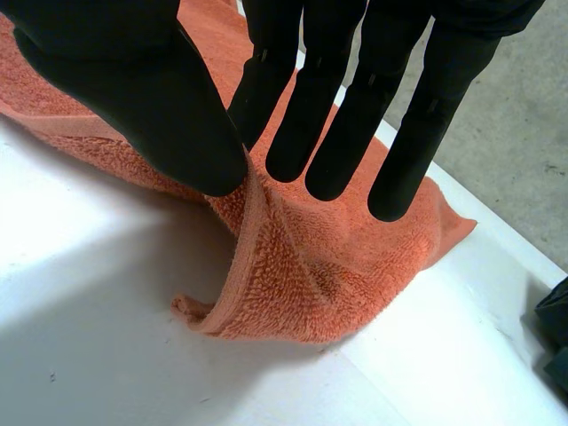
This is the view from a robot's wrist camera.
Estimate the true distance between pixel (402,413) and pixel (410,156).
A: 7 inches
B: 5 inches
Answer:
B
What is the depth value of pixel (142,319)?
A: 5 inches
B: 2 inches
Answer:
A
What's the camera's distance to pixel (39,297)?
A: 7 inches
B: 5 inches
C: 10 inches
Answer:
B
